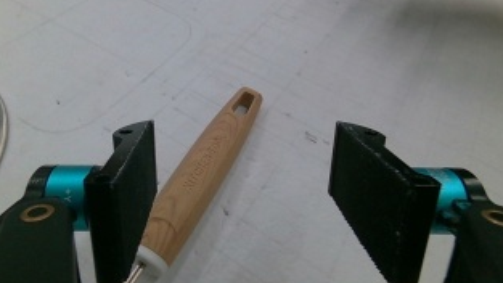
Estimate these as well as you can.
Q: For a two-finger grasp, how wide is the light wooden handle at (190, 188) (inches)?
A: 0.9 inches.
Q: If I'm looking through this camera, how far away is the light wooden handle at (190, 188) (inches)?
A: 6.5 inches.
